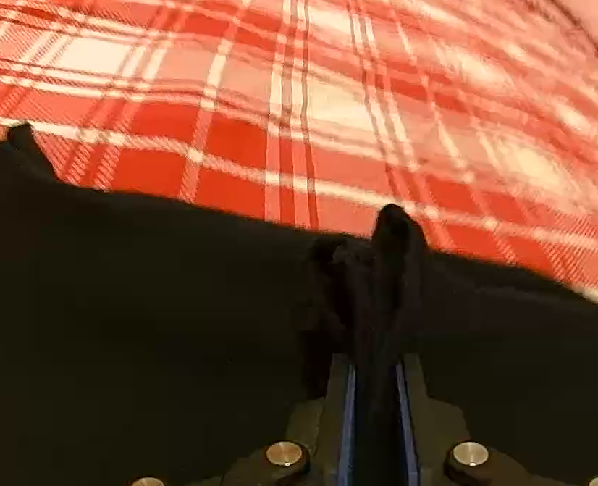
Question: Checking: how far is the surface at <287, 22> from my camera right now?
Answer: Approx. 358 mm

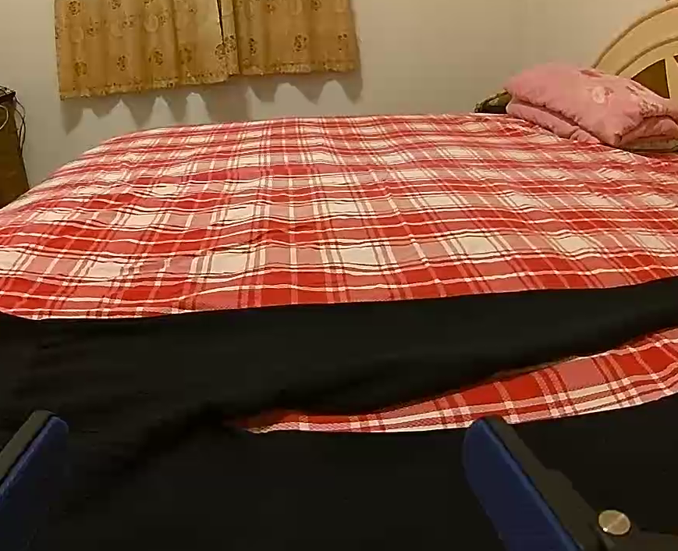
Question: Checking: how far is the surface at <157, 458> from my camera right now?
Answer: Approx. 311 mm

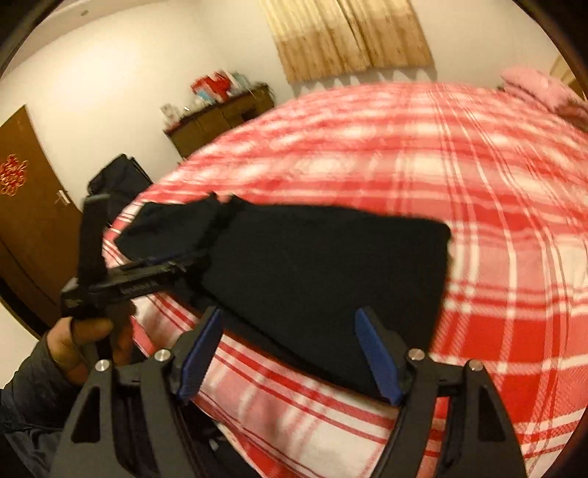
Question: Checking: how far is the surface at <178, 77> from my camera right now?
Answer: Approx. 1830 mm

